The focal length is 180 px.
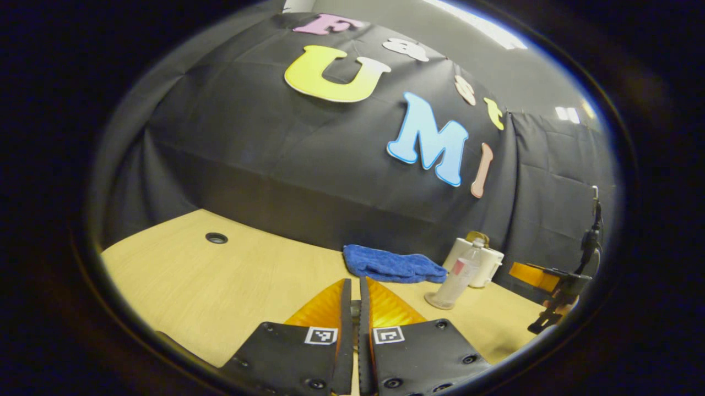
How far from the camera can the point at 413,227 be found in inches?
24.71

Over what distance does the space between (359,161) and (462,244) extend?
573 mm

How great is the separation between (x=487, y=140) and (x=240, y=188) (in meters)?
1.15

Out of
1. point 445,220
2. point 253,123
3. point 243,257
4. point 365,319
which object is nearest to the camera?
point 365,319

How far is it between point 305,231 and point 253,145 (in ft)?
1.11

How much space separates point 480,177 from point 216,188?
109.8cm

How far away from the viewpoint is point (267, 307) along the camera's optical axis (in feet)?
0.64

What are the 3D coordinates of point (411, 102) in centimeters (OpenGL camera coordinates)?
(22.3, 43.9, -54.1)

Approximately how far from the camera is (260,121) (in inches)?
16.30

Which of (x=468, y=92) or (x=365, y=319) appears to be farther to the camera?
(x=468, y=92)

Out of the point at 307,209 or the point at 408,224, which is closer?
the point at 307,209

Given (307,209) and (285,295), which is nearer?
(285,295)

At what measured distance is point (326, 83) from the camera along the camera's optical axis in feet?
1.45

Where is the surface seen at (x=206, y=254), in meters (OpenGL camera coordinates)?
(-0.287, -0.112, -0.241)

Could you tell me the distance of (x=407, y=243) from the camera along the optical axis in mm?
634

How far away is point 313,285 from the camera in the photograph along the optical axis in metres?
0.31

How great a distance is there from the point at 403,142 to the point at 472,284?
2.130 ft

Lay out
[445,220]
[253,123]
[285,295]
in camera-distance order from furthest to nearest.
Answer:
[445,220]
[253,123]
[285,295]

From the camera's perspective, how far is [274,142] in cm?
44.2

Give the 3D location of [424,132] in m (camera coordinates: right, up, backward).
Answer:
(0.269, 0.303, -0.572)

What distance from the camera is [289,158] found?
1.524 feet

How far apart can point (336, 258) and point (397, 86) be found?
0.73 meters

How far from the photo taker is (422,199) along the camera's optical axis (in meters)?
0.61
